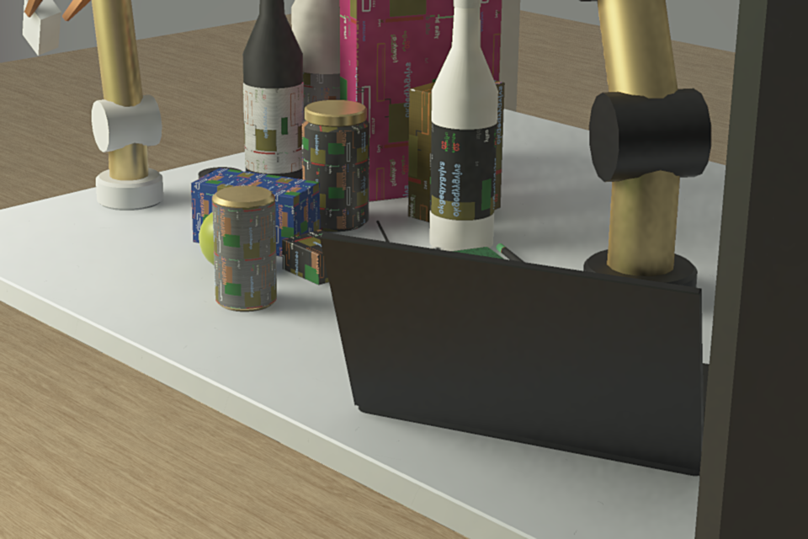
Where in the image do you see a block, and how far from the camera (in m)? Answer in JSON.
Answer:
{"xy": [43, 27], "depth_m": 2.231}

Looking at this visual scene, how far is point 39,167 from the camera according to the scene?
522.1cm

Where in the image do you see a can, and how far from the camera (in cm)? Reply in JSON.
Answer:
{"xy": [245, 248], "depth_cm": 167.4}

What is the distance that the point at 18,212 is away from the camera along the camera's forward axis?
79.04 inches

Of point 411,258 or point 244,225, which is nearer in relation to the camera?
point 411,258

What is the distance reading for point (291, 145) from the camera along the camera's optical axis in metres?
2.036

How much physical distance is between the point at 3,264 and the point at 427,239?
1.627 feet

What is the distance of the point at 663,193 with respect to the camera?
168.9 cm

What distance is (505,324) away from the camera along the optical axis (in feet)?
4.359

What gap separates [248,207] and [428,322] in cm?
36.5

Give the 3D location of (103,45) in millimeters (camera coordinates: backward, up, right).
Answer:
(-1985, 277, -372)

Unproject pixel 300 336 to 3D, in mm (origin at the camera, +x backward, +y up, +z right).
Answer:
(-1641, -68, -106)

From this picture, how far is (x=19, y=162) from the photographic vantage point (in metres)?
5.263

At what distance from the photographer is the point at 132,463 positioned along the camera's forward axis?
326.6 centimetres

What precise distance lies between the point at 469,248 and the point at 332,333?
0.292 m

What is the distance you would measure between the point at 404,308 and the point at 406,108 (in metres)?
0.720

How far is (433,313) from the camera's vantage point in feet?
4.436

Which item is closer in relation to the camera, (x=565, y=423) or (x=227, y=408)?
(x=565, y=423)

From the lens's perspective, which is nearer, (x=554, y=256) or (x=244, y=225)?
(x=244, y=225)
